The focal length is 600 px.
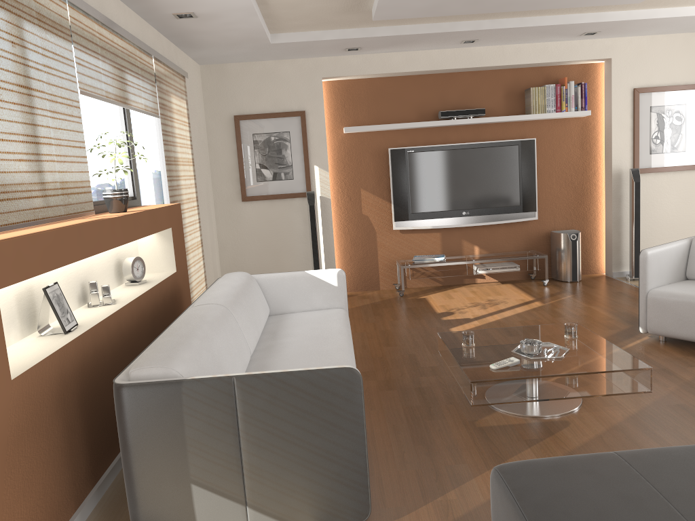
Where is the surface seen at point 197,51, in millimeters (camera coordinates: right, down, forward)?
(-1358, -1891, 5436)

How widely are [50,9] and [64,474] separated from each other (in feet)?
6.68

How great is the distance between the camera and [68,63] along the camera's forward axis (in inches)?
114

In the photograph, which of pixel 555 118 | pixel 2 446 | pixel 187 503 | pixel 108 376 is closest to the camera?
pixel 2 446

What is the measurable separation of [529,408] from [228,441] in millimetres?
1802

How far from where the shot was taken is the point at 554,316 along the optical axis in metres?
5.15

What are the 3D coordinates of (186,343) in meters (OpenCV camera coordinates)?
(-0.67, 0.34, 2.48)

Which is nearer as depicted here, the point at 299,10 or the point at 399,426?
the point at 399,426

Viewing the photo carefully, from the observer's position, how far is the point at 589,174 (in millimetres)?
6639

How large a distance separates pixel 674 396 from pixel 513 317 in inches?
76.7

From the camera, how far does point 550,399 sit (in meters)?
2.96

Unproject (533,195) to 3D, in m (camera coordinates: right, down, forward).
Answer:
(2.02, -0.71, 6.56)

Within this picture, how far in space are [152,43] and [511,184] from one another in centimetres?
392

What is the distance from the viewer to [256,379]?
216 cm

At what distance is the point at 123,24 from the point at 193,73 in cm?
197

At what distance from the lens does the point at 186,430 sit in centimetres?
218

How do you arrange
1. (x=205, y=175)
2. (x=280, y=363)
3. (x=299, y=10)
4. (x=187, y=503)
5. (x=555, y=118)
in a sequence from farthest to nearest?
(x=555, y=118) → (x=205, y=175) → (x=299, y=10) → (x=280, y=363) → (x=187, y=503)

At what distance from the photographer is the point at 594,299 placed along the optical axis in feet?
18.5

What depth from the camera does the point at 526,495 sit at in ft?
6.05

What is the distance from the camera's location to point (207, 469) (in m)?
2.20

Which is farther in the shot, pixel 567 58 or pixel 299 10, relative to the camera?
pixel 567 58

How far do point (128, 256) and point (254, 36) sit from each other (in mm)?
2209

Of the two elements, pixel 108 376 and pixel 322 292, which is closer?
pixel 108 376
